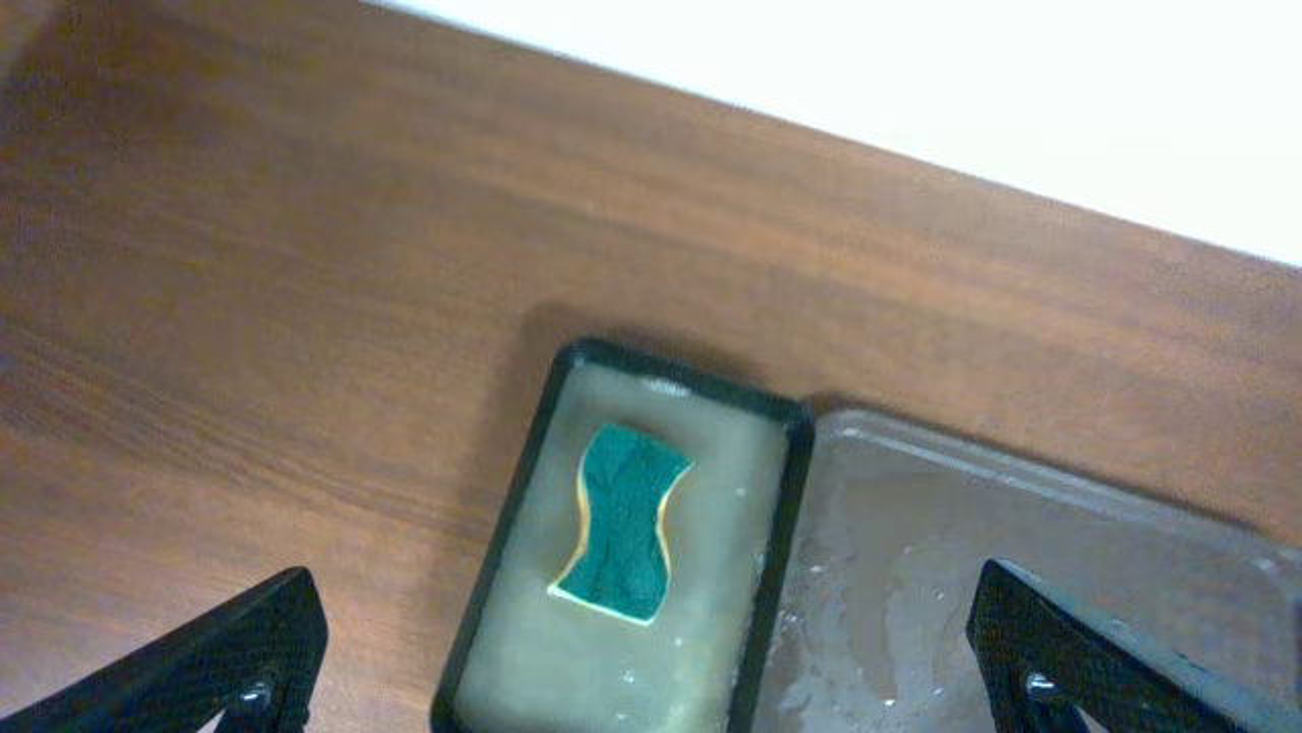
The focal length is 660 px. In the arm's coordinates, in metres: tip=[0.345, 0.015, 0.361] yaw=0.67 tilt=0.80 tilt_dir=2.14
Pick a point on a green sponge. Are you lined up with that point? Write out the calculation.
Green sponge: at (613, 579)
Spot straight below the gripper: (588, 600)
Gap right in the picture: about 0.015 m
Gap up in the picture: about 0.012 m
Picture right, in the arm's axes = (cos(yaw), sin(yaw)) = (cos(0.67), sin(0.67)) = (0.784, 0.621)
Picture up, in the arm's axes = (-sin(yaw), cos(yaw)) = (-0.621, 0.784)
Move = gap right * picture right + gap up * picture up = 0.015 * (0.784, 0.621) + 0.012 * (-0.621, 0.784) = (0.004, 0.019) m
Goal = tip + move = (0.345, 0.015) + (0.004, 0.019) = (0.349, 0.034) m
Length of the move = sqrt(0.004^2 + 0.019^2) = 0.019 m
Lined up (within 0.02 m)? 0.019 < 0.02, so yes
